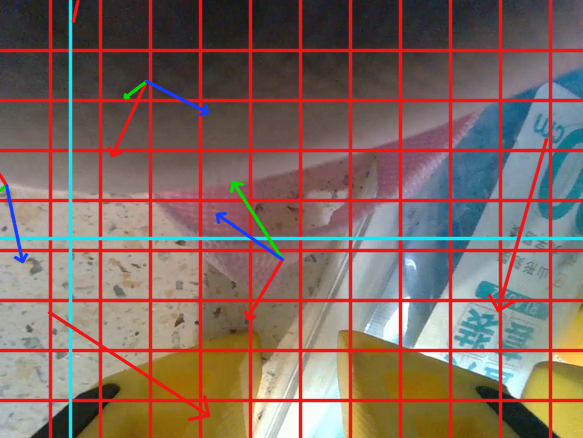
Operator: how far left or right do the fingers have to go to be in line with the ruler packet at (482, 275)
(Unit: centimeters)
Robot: right by 5.7
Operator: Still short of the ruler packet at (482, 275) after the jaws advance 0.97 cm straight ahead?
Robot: Yes
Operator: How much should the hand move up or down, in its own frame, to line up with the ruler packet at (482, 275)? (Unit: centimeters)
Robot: up by 0.8
